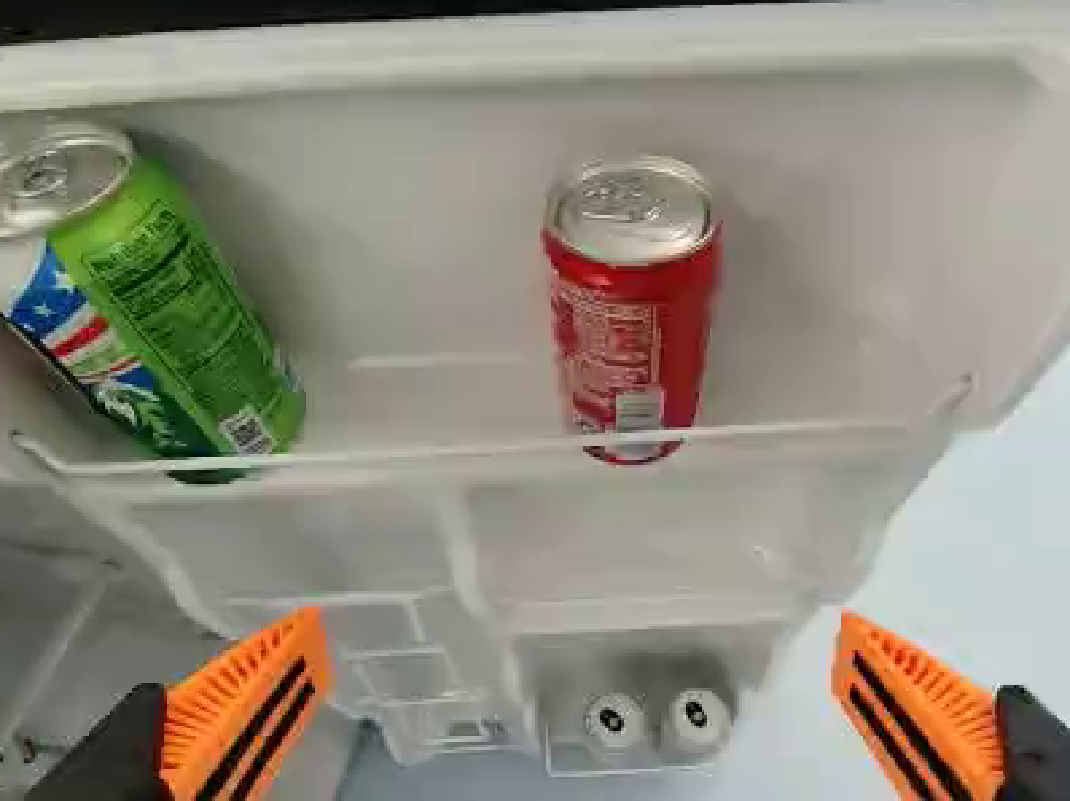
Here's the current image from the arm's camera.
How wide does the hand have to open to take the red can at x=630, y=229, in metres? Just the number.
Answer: 0.050
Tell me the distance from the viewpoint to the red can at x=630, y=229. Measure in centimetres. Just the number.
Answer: 19.1
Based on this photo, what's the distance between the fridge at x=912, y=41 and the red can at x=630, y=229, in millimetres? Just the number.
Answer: 94
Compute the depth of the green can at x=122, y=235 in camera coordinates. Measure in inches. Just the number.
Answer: 7.0
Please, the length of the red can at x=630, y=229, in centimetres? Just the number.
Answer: 8.9
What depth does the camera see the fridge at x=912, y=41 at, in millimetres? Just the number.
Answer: 179
